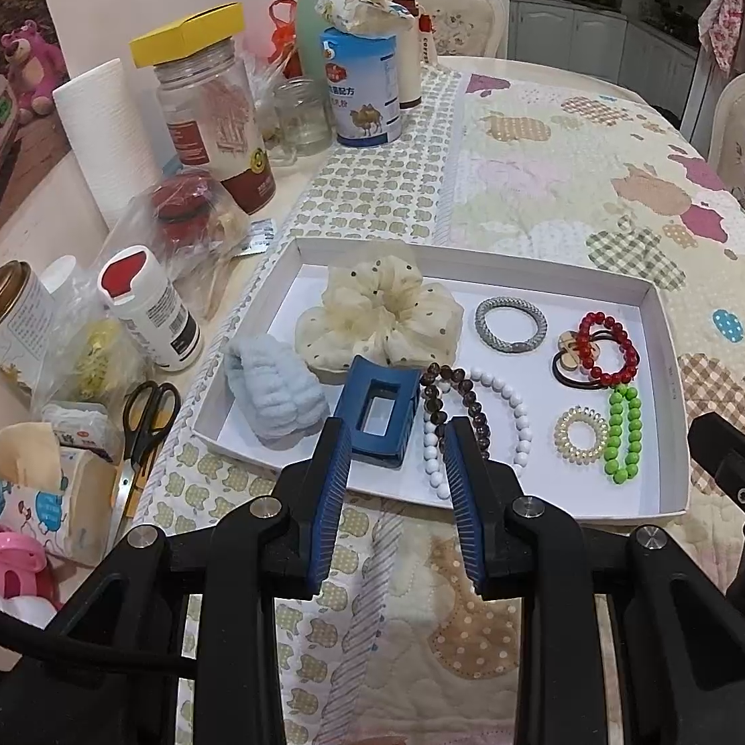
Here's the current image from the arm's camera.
Which one is closer to the lens, the paper towel roll at <95, 104> or the blue tin at <359, 65>, in this image? Tell me briefly.
Closer: the paper towel roll
Whats the length of the cream scrunchie at <378, 310>
(in inches) Tell me briefly.
5.1 inches end to end.
I'm trying to figure out if the quilted cloth at <397, 655> or the white tray at <564, 292> is closer to the camera. Which? Tell me briefly.
The quilted cloth, it seems.
